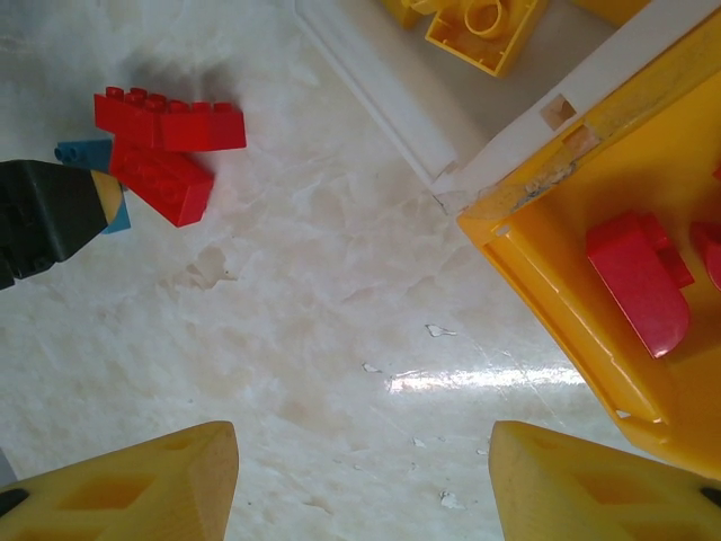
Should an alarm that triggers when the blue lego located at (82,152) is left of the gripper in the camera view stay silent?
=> No.
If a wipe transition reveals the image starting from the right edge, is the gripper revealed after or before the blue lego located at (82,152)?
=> Before.
